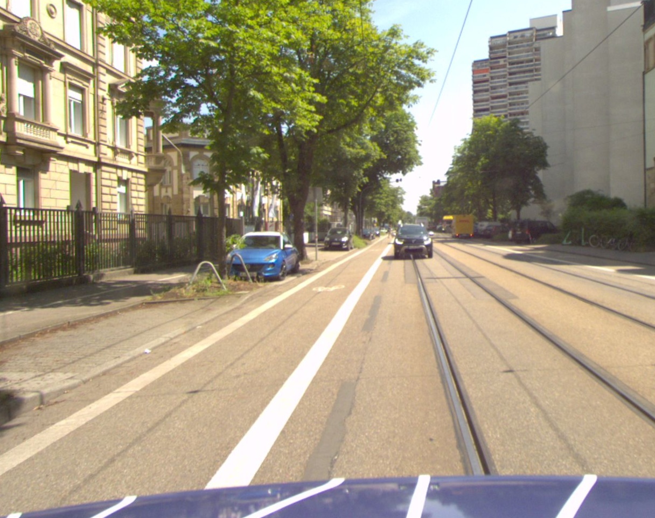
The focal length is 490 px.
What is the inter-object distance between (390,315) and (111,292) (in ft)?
26.0

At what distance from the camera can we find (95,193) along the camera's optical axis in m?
25.6

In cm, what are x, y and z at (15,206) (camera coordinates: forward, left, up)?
(2093, 1115, 204)

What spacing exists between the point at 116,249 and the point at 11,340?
8.04 meters

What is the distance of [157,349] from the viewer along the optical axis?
25.7ft

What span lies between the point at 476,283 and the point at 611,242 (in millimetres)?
16602

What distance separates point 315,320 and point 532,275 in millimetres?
7939

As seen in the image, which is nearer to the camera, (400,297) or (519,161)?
(400,297)

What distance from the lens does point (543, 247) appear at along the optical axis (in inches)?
1181

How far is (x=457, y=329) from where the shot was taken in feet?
24.1

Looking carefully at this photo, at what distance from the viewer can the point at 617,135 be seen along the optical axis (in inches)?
1451

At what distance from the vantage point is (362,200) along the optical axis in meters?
51.2

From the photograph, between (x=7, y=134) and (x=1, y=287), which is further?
(x=7, y=134)

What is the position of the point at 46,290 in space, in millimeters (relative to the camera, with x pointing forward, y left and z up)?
(13196, 6344, -683)

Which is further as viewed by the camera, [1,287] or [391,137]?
[391,137]

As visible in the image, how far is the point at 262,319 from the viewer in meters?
9.94

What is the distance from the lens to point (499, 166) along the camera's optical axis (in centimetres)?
5029

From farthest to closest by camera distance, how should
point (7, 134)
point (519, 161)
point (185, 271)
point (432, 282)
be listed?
point (519, 161) > point (7, 134) > point (185, 271) > point (432, 282)

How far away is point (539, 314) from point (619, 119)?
37.6m

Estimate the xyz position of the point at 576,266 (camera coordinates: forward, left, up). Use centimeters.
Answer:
(1674, -930, -30)

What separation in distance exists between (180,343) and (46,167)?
17342 mm

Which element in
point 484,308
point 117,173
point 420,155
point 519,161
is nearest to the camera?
point 484,308

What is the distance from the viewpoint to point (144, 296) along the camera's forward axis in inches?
516
